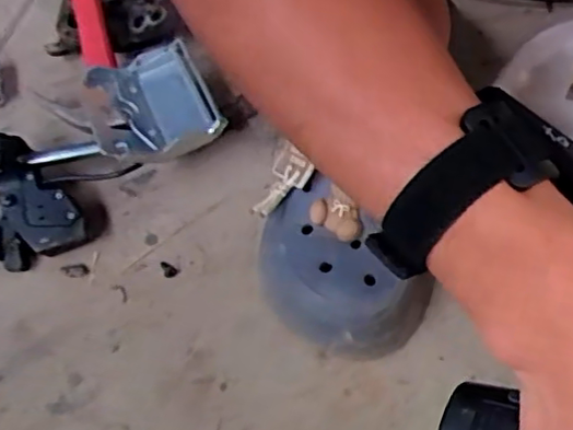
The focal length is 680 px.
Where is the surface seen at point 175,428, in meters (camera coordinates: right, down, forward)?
(-0.065, 0.130, 0.435)

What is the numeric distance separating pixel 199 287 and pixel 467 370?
0.186 m

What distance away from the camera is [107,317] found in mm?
473

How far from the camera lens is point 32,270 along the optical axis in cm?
49.9

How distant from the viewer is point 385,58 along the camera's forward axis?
0.237m

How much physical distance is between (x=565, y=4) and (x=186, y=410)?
418 millimetres

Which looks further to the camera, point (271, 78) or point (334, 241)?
point (334, 241)

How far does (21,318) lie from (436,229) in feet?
1.122

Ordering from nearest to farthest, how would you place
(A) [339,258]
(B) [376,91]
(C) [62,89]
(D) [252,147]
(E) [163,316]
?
1. (B) [376,91]
2. (A) [339,258]
3. (E) [163,316]
4. (D) [252,147]
5. (C) [62,89]

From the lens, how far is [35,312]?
487mm

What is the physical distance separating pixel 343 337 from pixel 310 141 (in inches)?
7.34

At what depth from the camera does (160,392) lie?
17.54 inches

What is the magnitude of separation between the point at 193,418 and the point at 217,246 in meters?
0.116

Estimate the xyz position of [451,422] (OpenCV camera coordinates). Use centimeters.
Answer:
(6.5, 8.3, 26.5)

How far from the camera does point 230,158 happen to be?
0.511 metres

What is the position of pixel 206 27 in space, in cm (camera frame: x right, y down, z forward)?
(-2.6, -6.5, 24.9)

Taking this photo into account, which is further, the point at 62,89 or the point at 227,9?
the point at 62,89

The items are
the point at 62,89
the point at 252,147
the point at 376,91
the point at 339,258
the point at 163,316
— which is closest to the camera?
the point at 376,91

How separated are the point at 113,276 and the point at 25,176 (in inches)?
3.48

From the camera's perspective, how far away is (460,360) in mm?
423

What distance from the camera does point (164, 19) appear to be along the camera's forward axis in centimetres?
56.3

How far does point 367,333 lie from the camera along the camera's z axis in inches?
15.83

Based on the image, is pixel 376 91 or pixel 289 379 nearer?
pixel 376 91
